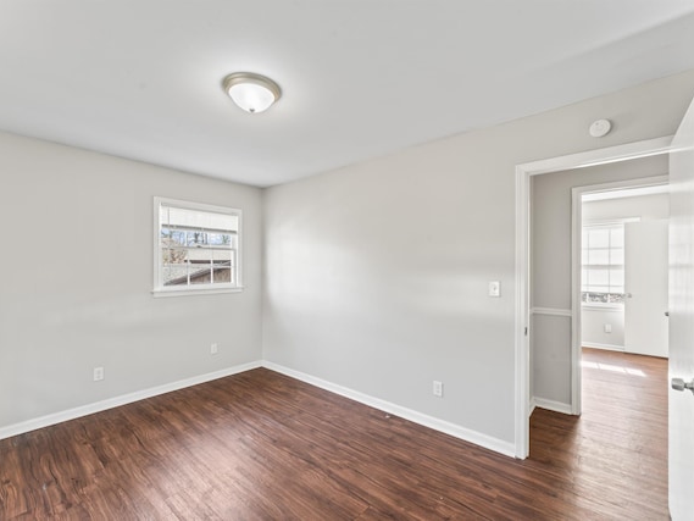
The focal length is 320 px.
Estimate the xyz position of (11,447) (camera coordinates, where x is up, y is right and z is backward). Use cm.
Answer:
(-146, -262, -253)

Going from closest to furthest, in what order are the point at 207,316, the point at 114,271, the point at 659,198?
the point at 114,271 → the point at 207,316 → the point at 659,198

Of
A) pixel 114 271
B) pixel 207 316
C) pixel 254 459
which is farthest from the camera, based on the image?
pixel 207 316

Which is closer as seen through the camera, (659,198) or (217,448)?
(217,448)

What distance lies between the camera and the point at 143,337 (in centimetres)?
347

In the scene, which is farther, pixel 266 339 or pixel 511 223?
pixel 266 339

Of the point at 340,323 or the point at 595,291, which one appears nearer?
the point at 340,323

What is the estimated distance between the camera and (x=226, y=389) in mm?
3705

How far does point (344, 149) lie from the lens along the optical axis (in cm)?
312

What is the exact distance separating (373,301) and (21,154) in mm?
3389

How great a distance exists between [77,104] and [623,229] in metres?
7.05

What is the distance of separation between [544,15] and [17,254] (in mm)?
4057

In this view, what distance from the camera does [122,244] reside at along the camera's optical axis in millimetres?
3342

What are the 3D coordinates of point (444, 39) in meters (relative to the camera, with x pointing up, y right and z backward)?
(1.10, 0.48, -1.60)

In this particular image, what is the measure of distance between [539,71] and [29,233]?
13.4 ft

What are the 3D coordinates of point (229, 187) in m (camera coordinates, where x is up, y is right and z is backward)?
(0.97, -1.54, -4.25)

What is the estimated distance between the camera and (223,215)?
4242mm

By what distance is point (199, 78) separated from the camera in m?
1.92

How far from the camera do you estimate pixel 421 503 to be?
193 cm

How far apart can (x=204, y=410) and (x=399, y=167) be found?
120 inches

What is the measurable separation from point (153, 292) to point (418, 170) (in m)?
3.08

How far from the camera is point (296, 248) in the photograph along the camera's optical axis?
4.14 meters

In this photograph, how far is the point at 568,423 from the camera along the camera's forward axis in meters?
2.90
